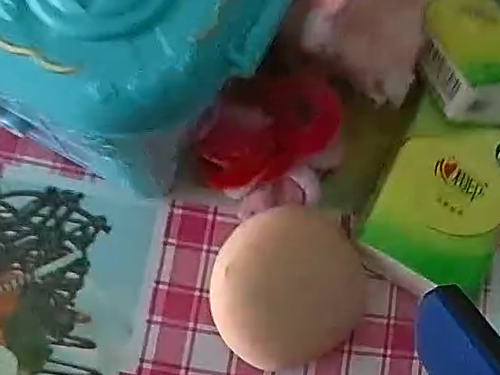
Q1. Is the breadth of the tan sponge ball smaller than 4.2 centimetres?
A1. No

